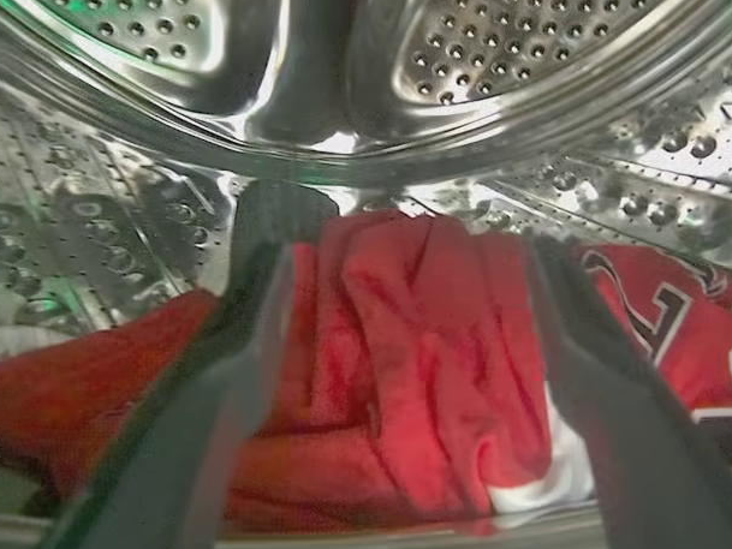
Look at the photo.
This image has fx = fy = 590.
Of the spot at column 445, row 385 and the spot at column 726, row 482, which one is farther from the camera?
That's the spot at column 445, row 385.
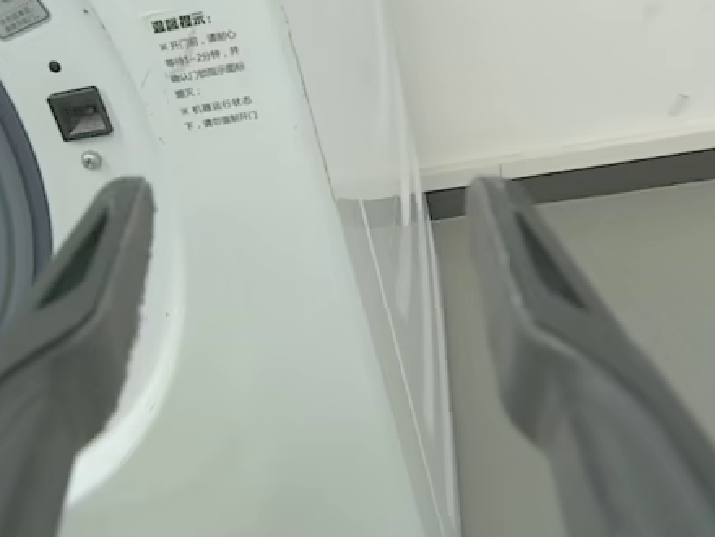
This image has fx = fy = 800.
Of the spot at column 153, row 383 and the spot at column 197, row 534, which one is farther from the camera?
That's the spot at column 197, row 534.
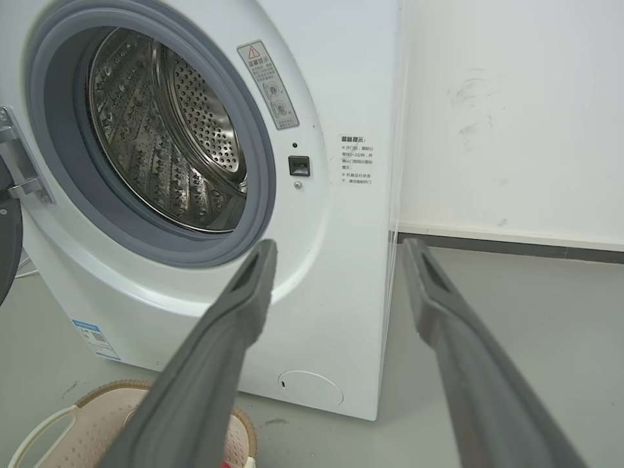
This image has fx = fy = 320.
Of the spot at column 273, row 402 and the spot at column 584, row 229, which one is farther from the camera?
That's the spot at column 584, row 229.
